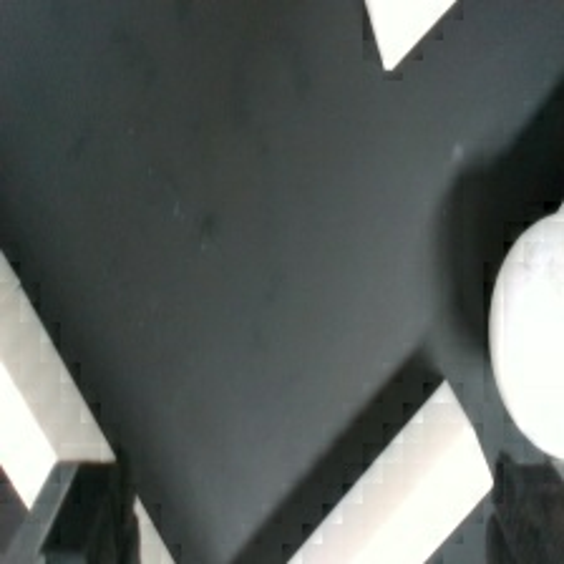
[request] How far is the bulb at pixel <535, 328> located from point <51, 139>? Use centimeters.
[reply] roughly 21.6 cm
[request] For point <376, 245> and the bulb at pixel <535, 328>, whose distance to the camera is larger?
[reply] point <376, 245>
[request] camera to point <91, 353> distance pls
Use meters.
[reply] roughly 0.200 m
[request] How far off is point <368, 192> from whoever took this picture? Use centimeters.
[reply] roughly 19.3 cm
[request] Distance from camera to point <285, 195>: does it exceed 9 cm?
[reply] yes
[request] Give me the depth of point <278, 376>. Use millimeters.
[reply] roughly 207 mm
